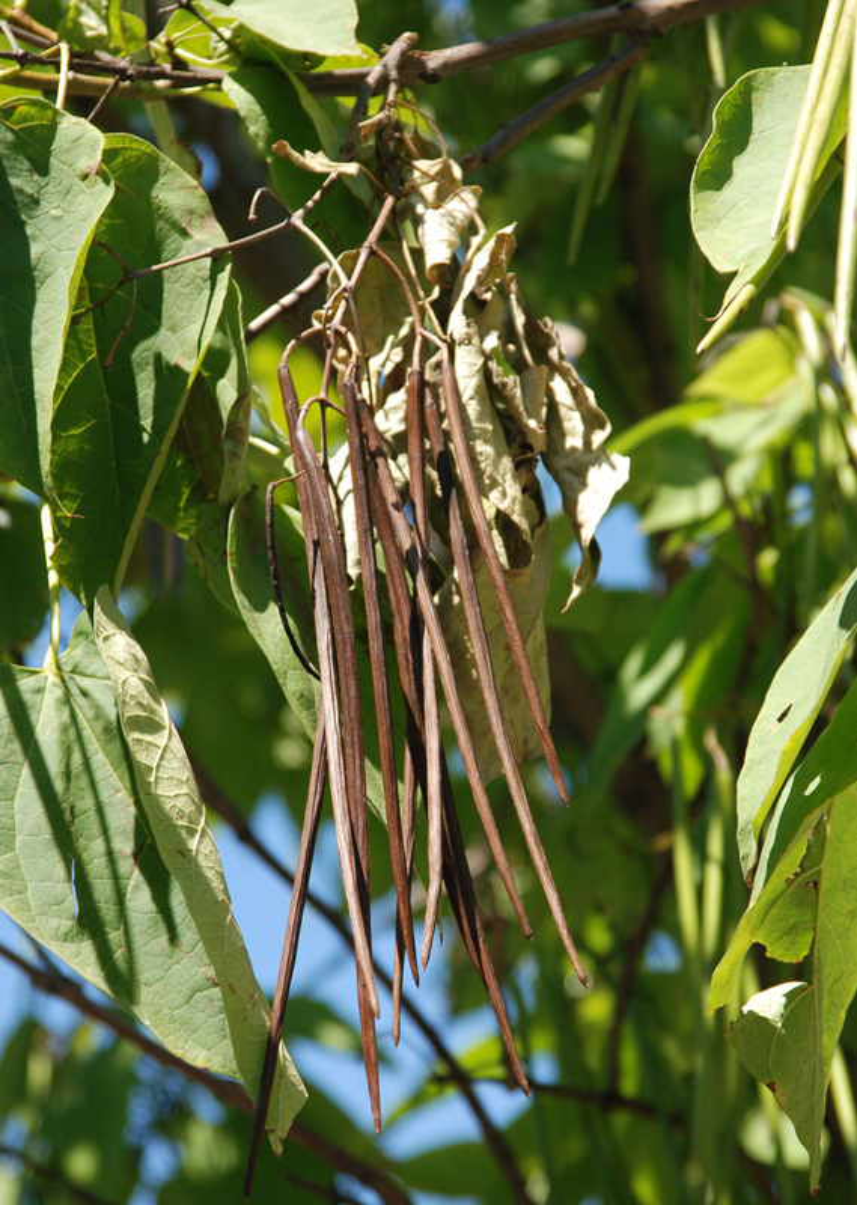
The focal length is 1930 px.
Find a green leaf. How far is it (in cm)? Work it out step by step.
Position in the image: (193, 856)
Edge pixels: (103, 589), (283, 1136)
Apparent span = √((283 − 103)² + (1136 − 589)²) = 576 px
True span ≈ 22.0 cm
Depth = focal length × true span ÷ apparent span = 1930 × 22.0 ÷ 576 = 73.7 cm
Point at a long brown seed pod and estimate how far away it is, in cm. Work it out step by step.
Position in the image: (490, 683)
Edge pixels: (426, 402), (585, 985)
Apparent span = √((585 − 426)² + (985 − 402)²) = 604 px
True span ≈ 22.3 cm
Depth = focal length × true span ÷ apparent span = 1930 × 22.3 ÷ 604 = 71.3 cm
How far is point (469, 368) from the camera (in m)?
0.80
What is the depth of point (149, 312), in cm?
82.4
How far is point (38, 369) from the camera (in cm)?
77.6
